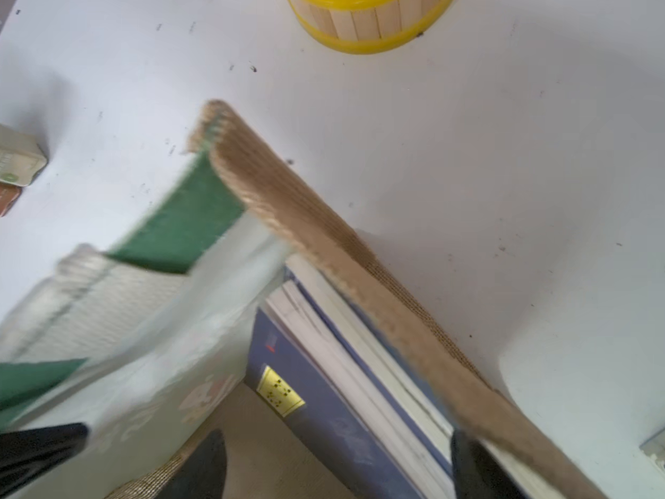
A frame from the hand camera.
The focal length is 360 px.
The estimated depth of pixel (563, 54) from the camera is twenty-seven centimetres.
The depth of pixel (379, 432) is fifteen centimetres.
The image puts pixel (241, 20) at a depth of thirty-five centimetres.
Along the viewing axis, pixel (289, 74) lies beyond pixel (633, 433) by eight centimetres.
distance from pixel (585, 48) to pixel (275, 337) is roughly thirty-one centimetres
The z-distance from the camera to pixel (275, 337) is seventeen centimetres.
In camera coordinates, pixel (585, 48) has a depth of twenty-seven centimetres.
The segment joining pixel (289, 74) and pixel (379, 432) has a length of twenty-nine centimetres.
